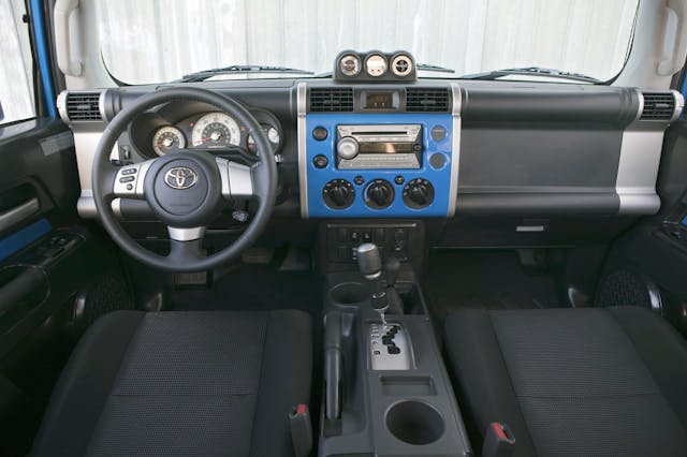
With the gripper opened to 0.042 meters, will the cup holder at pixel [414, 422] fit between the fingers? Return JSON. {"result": false}
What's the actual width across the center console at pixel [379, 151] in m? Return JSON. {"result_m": 0.37}
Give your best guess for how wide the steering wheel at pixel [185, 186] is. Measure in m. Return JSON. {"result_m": 0.35}
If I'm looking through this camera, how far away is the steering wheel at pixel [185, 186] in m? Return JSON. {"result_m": 1.16}
